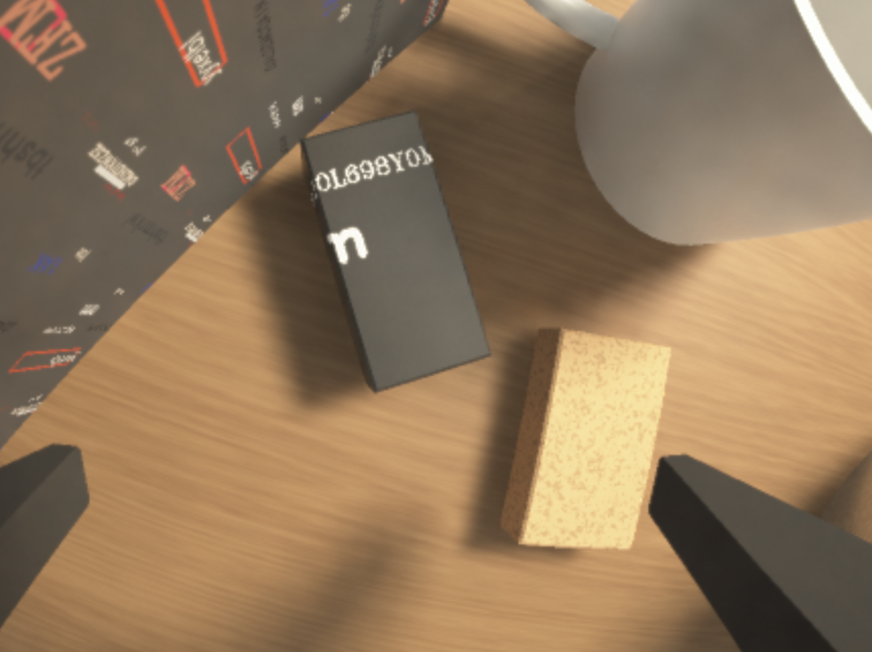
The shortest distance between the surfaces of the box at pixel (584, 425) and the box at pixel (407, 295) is 1.8 centimeters.
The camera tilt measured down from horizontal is 79°.
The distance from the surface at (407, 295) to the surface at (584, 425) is 5.5 centimeters.
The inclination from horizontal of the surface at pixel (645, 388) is 0°.
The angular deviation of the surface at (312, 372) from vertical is 90°.
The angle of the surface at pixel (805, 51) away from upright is 1°.
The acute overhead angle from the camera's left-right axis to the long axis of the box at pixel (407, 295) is 73°.
